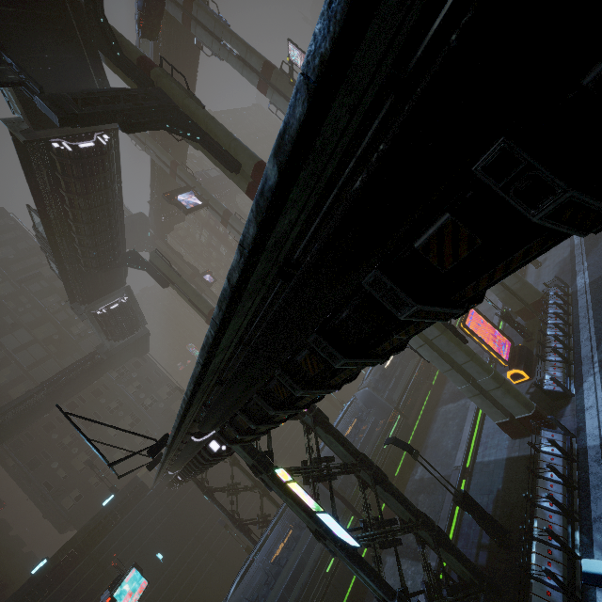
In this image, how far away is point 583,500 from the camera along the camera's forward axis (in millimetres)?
10781

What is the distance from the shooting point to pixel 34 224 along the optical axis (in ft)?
78.6

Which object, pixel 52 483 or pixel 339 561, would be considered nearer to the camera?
pixel 339 561

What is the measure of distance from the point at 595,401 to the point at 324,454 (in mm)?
28571

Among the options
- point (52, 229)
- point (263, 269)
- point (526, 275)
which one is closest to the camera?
point (263, 269)

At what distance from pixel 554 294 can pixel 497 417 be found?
10.5 m

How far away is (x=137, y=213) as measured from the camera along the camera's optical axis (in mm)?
44938

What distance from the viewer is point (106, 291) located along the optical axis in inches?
1214

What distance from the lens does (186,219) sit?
71688 millimetres

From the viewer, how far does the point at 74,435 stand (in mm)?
38219

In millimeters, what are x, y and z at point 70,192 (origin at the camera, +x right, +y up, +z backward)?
(-14732, 6931, -19203)

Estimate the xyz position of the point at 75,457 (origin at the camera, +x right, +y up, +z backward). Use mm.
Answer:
(-27762, -19300, -37094)

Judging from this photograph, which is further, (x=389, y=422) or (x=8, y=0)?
(x=389, y=422)

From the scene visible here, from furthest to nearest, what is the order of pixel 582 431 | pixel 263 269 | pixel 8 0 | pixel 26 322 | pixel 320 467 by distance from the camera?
pixel 26 322
pixel 8 0
pixel 582 431
pixel 320 467
pixel 263 269

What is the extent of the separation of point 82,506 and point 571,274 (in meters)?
52.7

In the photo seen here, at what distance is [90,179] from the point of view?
19.0m

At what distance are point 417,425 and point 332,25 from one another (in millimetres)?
28906

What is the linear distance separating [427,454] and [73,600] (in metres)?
30.1

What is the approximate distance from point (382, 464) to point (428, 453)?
3.59 m

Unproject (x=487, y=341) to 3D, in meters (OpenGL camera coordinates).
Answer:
(15.97, -3.50, -25.75)

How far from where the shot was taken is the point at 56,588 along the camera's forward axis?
23938 millimetres

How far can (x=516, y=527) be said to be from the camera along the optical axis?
11938 millimetres

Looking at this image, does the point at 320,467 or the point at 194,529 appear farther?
the point at 194,529
